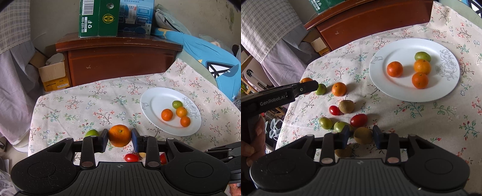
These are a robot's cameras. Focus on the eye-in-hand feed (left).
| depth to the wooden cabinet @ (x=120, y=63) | 0.378 m. |
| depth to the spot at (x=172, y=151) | 0.071 m. |
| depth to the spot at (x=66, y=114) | 0.278 m. |
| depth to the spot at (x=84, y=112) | 0.293 m. |
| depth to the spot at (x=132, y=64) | 0.397 m. |
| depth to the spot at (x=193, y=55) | 0.361 m. |
